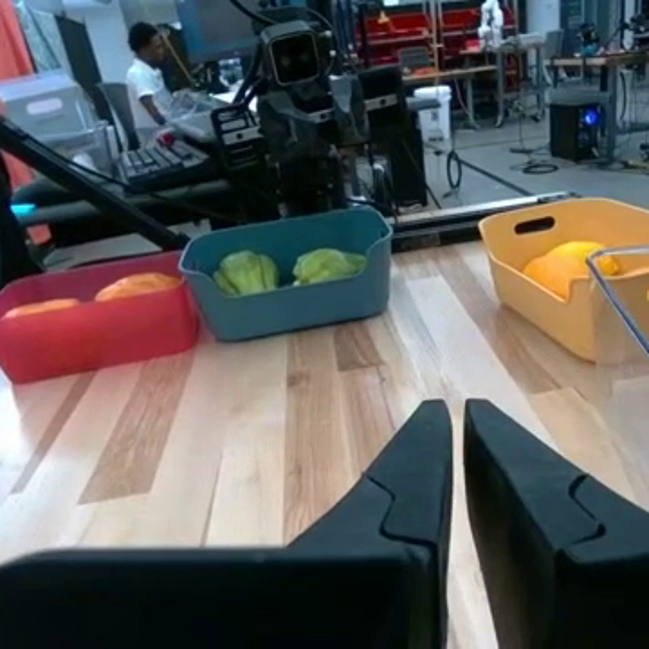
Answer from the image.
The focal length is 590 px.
<question>Which way across the photo must the orange basket at column 523, row 233 be dragged so that it reaches the teal basket at column 294, row 307? Select right or left.
[A] left
[B] right</question>
<answer>[A]</answer>
<question>Keeping the camera still, which direction would the red basket at column 91, row 336 have to move to be centred left-to-right in the image? Select left or right.
[A] right
[B] left</question>
<answer>[A]</answer>
<question>If the orange basket at column 523, row 233 had to go to where the green vegetable at column 246, row 273 is, what would the move be in the camera's left/right, up/down and forward/back directions?
[A] left by 27.9 centimetres, up by 3.9 centimetres, forward by 0.6 centimetres
[B] right by 27.9 centimetres, down by 3.9 centimetres, forward by 0.6 centimetres
[C] left by 27.9 centimetres, down by 3.9 centimetres, forward by 0.6 centimetres
[D] right by 27.9 centimetres, up by 3.9 centimetres, forward by 0.6 centimetres</question>
<answer>[C]</answer>
<question>Estimate the width of the teal basket at column 294, row 307: is it below 10 centimetres?
[A] No
[B] Yes</question>
<answer>[A]</answer>
<question>On the screen, which way vertically is the orange basket at column 523, row 233 from the red basket at column 91, row 336? Up or down?
[A] down
[B] up</question>
<answer>[B]</answer>
